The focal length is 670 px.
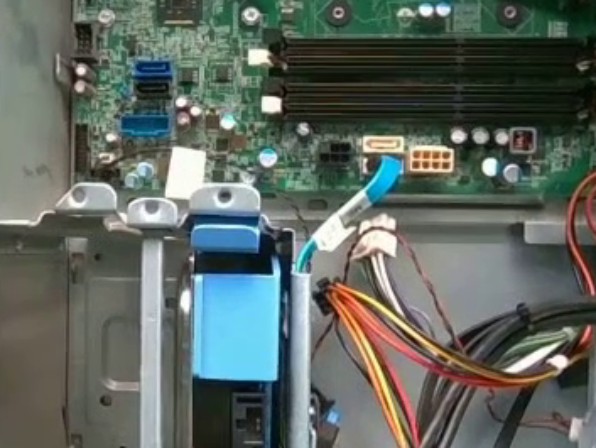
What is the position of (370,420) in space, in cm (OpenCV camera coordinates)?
(3.4, 9.3, 31.9)

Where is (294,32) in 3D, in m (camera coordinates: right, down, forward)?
(-0.002, -0.085, 0.308)

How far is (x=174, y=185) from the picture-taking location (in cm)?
24.8

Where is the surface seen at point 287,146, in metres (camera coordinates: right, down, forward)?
(-0.005, -0.034, 0.305)

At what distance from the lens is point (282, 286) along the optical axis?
0.171 meters

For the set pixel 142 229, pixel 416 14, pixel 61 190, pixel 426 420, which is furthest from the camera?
pixel 416 14

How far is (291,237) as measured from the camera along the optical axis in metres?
0.175

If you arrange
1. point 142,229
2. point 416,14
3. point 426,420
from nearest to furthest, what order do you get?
point 142,229 < point 426,420 < point 416,14

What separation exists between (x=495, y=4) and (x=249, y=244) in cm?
20.8

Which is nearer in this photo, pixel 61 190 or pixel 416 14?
pixel 61 190

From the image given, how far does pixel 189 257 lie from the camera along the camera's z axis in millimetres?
168

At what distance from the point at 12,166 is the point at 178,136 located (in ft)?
0.295

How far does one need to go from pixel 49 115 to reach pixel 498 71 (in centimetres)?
19.4

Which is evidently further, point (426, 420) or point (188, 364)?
point (426, 420)

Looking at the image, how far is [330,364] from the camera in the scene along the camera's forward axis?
0.318 m

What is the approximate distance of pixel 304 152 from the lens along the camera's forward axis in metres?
0.305

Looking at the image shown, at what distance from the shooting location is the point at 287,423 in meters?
0.172

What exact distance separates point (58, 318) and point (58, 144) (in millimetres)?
78

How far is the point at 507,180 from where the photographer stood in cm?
30.5

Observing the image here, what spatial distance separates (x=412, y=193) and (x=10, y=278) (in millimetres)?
180

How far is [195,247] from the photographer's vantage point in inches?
6.23

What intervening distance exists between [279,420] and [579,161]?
207mm

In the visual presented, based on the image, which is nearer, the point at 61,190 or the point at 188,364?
the point at 188,364
